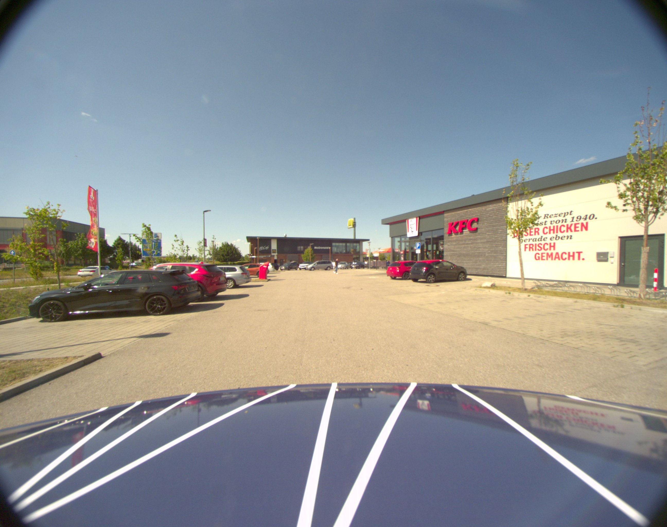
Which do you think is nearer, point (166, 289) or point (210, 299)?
point (166, 289)

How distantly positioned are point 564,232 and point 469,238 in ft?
19.3

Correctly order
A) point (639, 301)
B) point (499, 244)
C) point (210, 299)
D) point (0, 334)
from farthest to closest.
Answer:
point (499, 244) > point (210, 299) > point (639, 301) > point (0, 334)

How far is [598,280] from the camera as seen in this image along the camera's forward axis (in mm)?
11507

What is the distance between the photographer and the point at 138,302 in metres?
6.95

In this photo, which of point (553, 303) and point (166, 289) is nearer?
point (166, 289)

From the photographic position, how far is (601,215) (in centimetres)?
1135

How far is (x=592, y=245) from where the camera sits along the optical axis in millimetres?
11687

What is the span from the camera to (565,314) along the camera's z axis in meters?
6.75

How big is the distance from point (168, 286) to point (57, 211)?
35.5 feet

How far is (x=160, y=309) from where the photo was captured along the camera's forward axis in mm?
7189

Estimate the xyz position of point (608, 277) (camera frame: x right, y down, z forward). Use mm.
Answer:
(13054, 556, 11167)

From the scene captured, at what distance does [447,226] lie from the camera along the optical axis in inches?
798

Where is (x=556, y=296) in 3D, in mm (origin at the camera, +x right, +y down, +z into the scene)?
(8532, 1152, 9016)

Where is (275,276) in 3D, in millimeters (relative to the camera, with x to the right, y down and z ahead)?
(-6537, 1165, 26046)

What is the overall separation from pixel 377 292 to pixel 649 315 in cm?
845

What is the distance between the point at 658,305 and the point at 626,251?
545 cm

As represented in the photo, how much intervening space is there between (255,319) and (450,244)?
18.1 metres

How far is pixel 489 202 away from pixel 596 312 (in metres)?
11.9

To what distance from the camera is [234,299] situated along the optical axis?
1102 centimetres

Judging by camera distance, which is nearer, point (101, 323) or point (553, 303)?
point (101, 323)

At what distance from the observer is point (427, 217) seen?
2277 centimetres

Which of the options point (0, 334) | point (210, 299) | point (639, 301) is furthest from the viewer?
point (210, 299)
